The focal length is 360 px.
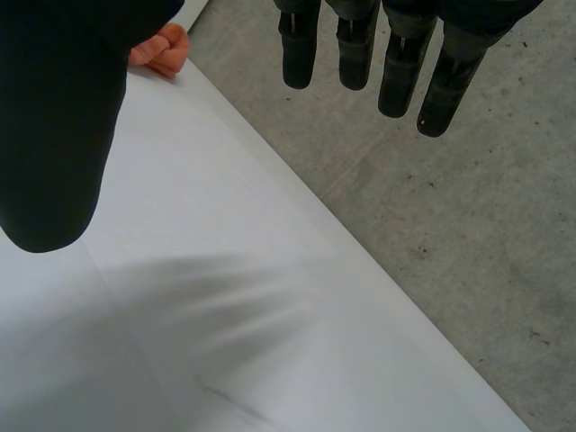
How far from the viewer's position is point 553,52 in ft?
1.809

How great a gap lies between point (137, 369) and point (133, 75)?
43.6 cm

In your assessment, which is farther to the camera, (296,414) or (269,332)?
(269,332)

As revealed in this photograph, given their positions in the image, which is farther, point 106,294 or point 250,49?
point 250,49

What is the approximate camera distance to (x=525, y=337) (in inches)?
21.62

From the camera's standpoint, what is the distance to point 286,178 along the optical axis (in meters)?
0.650

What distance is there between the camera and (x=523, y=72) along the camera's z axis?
1.867 feet

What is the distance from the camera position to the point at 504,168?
57.5cm

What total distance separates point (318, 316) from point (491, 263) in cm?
39.9

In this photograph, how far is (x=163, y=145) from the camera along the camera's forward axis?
0.367 m

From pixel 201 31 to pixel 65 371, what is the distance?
94.0 cm

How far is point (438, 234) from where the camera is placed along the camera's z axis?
0.616 m

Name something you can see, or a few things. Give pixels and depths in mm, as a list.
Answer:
- towel (161,49): 502 mm

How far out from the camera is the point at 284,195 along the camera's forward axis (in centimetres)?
54.7

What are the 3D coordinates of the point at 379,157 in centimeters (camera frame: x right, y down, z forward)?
(17.9, -10.5, 67.3)

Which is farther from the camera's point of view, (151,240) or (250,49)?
(250,49)

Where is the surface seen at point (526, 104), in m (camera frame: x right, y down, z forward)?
(0.388, -0.174, 0.565)

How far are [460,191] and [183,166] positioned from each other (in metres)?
0.471
